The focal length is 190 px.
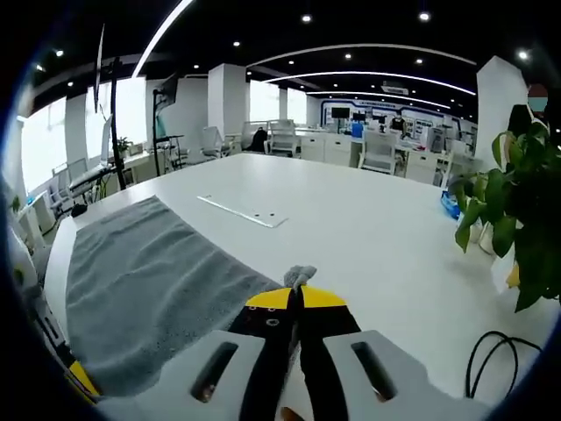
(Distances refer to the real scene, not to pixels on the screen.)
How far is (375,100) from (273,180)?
668.2cm

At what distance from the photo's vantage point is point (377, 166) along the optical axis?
2.249 metres

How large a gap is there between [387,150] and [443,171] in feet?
2.734

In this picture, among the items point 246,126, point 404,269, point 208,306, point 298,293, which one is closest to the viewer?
point 298,293

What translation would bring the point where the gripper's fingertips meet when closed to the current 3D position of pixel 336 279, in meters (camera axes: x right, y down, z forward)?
(0.053, 0.048, 0.111)

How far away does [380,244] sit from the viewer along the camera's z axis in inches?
11.99

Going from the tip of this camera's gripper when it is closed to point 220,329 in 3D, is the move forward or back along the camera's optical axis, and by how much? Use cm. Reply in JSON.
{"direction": "forward", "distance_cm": 3.4}

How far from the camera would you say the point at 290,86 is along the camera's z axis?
5751 mm

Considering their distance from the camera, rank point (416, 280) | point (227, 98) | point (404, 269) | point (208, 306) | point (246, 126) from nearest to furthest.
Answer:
point (208, 306) → point (416, 280) → point (404, 269) → point (246, 126) → point (227, 98)

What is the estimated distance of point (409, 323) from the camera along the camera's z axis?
0.155m

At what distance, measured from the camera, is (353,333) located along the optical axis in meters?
0.060

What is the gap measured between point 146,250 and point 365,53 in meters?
4.958

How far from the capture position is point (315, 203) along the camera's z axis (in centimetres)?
46.7

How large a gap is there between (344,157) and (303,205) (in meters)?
2.228

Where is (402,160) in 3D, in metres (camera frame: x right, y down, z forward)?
(1.504, -0.590, 2.104)

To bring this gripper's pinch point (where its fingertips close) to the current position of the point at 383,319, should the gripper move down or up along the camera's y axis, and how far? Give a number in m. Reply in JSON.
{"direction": "down", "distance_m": 0.081}

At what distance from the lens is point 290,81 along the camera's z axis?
5442 mm

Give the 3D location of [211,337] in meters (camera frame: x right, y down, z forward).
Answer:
(-0.031, 0.052, 0.054)

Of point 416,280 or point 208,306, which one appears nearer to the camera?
point 208,306

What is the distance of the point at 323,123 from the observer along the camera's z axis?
6.118m

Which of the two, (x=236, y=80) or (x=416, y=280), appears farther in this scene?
(x=236, y=80)

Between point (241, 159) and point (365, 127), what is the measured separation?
100.94 inches

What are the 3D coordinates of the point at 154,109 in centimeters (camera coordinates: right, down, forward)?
(-145.1, -102.8, 139.2)

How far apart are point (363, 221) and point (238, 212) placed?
28.1 cm

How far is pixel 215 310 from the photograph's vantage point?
0.185m

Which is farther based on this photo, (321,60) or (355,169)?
(321,60)

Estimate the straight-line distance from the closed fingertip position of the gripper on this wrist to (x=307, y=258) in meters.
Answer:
0.156
